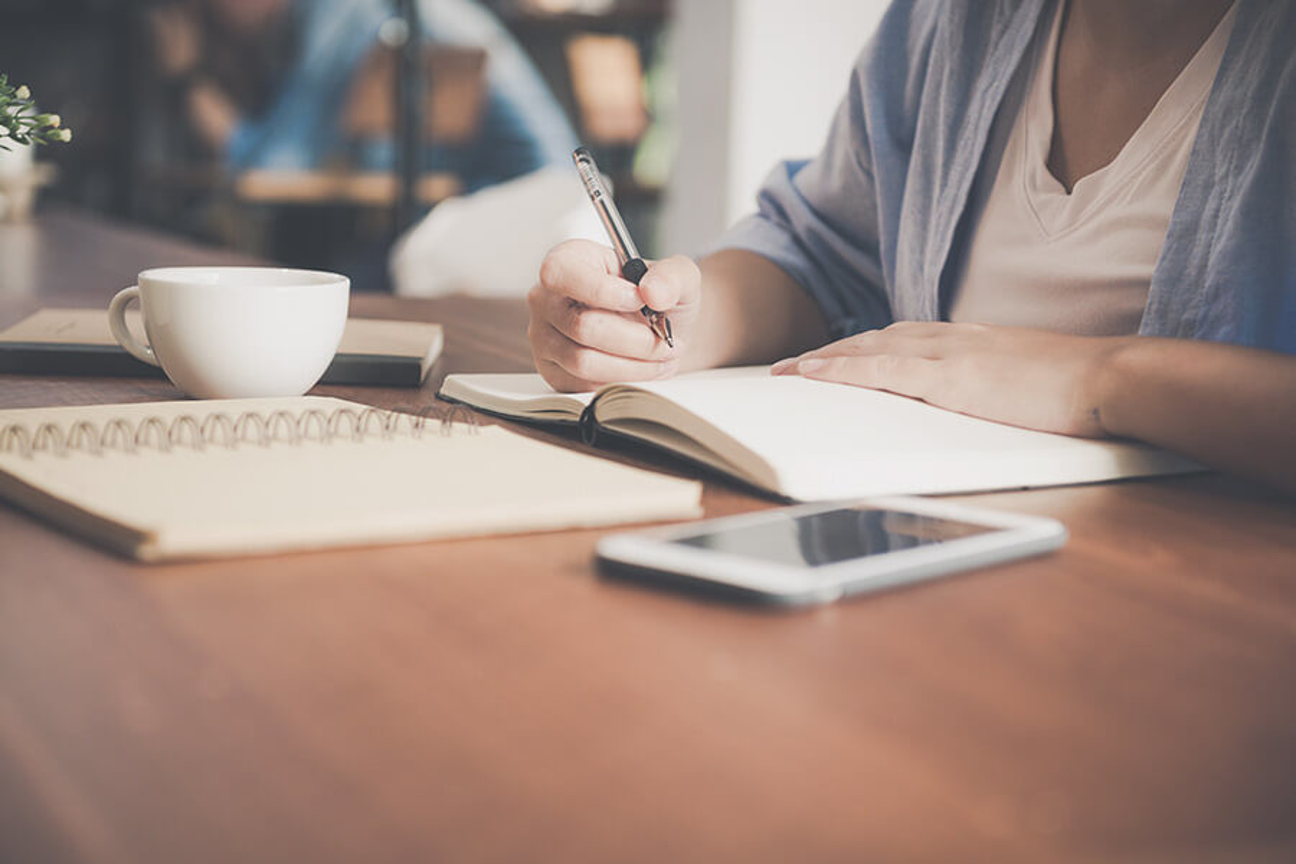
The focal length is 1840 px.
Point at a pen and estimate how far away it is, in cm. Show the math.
Position in the image: (619, 238)
Opposite edges: (578, 147), (673, 347)
Apparent span = sqrt((673 - 578)^2 + (347 - 147)^2) = 221 px
Actual span: about 11.2 cm
Distance from the camera = focal length * actual span / apparent span = 1840 * 11.2 / 221 = 93.2 cm
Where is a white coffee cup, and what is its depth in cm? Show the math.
Position in the image: (235, 327)
Opposite edges: (108, 324), (342, 330)
Apparent span = sqrt((342 - 108)^2 + (330 - 324)^2) = 234 px
Actual span: about 10.7 cm
Distance from the camera = focal length * actual span / apparent span = 1840 * 10.7 / 234 = 84.1 cm
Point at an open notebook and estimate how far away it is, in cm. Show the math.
Position in the image: (821, 435)
Opposite edges: (441, 389), (1195, 470)
Apparent span = sqrt((1195 - 441)^2 + (470 - 389)^2) = 758 px
Actual span: about 32.0 cm
Distance from the camera = focal length * actual span / apparent span = 1840 * 32.0 / 758 = 77.7 cm
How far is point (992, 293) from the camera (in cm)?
109.8
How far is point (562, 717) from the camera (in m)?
0.538
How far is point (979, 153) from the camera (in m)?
1.091
